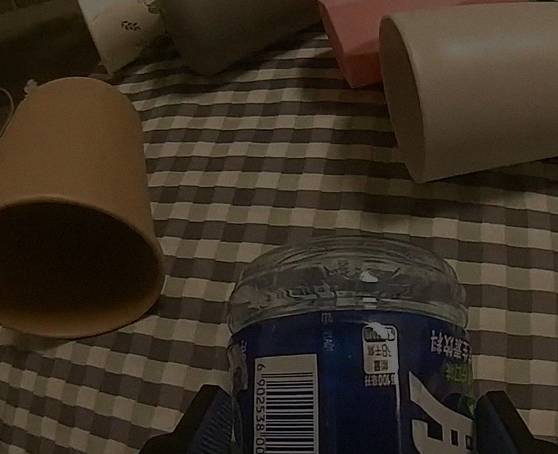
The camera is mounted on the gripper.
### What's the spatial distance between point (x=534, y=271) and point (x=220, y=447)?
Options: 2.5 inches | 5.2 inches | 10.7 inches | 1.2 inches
5.2 inches

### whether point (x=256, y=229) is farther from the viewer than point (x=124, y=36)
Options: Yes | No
No

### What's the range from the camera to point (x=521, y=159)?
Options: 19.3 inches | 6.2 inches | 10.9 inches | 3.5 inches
6.2 inches

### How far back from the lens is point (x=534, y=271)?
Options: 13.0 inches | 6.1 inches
6.1 inches

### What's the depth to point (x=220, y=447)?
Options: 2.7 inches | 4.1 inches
4.1 inches

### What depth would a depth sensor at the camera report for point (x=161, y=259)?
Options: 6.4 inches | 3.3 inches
6.4 inches

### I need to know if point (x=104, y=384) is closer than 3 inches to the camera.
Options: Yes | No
No

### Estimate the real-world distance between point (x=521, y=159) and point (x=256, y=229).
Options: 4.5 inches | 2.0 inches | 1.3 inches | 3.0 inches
4.5 inches

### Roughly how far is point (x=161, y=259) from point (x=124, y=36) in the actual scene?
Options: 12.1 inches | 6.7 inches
6.7 inches

